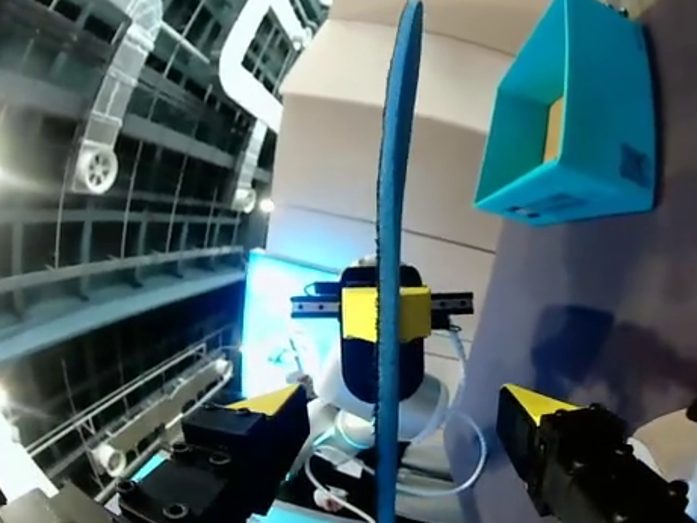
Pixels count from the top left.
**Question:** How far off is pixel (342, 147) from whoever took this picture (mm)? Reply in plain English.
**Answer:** The distance between the lens and pixel (342, 147) is 1701 mm.

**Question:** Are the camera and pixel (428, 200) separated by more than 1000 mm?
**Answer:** Yes

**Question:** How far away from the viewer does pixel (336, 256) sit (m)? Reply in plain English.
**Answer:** Looking through the camera, pixel (336, 256) is about 2.026 m away.

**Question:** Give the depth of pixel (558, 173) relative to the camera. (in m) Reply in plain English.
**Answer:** The z-distance from the camera to pixel (558, 173) is 0.267 m.

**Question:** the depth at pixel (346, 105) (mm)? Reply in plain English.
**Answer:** The depth of pixel (346, 105) is 1541 mm.

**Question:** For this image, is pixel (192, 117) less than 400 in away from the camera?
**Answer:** Yes

